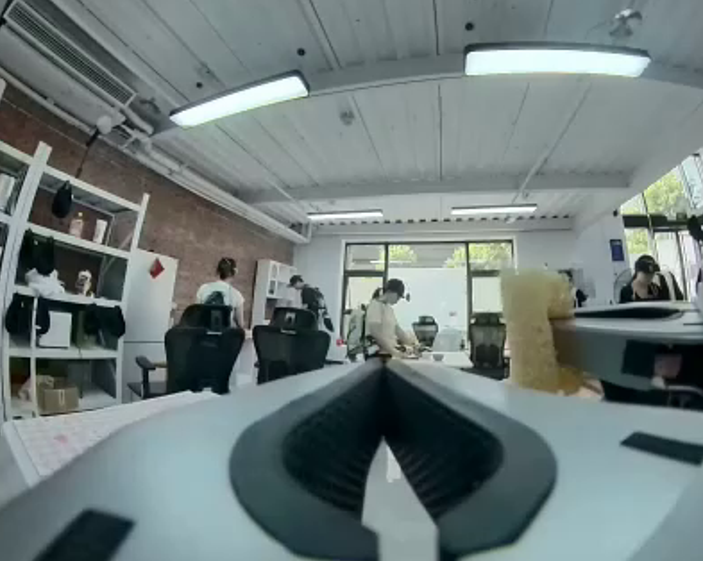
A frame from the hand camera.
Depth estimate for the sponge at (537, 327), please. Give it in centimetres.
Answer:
The camera is 13.7 centimetres from the sponge at (537, 327).
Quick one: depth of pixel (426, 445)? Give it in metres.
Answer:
It's about 0.087 metres away.
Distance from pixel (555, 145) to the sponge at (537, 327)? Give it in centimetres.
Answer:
My estimate is 308.8 centimetres.
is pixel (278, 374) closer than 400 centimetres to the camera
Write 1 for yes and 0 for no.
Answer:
1
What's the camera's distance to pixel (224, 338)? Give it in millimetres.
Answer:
I'd estimate 1608 millimetres.
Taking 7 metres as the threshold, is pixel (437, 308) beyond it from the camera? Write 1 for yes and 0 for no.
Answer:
0
